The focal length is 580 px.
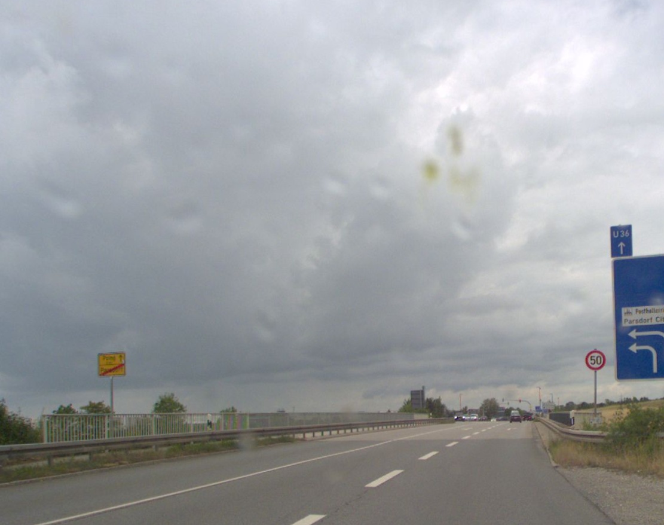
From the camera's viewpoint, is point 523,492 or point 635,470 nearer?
point 523,492

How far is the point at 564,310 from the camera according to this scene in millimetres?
15985

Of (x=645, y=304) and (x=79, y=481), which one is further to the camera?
(x=645, y=304)

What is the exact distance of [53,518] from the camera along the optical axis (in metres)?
8.45

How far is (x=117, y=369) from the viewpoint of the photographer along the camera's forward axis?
16.9 m

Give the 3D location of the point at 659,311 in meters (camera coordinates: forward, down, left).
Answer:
(14.87, 1.17, -9.06)

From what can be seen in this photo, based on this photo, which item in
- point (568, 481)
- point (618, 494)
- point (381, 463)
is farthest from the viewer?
point (381, 463)

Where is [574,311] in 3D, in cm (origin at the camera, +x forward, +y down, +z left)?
(1591, 128, -700)

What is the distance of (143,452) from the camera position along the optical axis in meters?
17.3

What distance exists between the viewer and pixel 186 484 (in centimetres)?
1188

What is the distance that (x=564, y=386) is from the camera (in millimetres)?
15464

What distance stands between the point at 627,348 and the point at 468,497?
29.4ft

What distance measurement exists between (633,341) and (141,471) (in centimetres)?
1342

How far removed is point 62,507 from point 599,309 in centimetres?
1388

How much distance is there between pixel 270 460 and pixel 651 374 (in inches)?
441

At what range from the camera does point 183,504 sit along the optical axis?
909cm

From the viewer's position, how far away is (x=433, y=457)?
16.6m

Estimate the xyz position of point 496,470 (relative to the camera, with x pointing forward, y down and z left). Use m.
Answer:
(12.55, 4.70, -3.84)

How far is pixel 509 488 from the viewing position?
948cm

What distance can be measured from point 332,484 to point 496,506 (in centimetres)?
413

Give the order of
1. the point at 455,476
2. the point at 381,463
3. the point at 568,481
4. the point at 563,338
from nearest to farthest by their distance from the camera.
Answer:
the point at 568,481 < the point at 455,476 < the point at 381,463 < the point at 563,338

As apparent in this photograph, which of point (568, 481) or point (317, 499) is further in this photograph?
point (568, 481)

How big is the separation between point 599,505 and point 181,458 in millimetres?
13482
